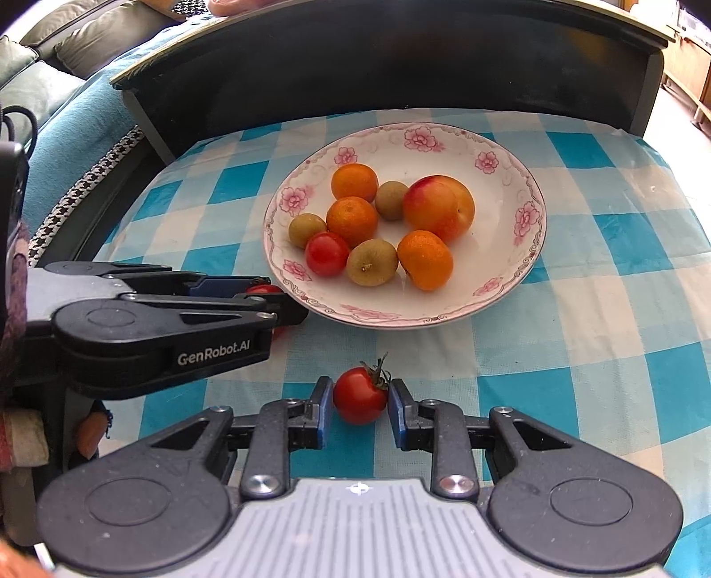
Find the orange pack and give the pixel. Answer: Not in the image
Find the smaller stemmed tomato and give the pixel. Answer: <359, 395>
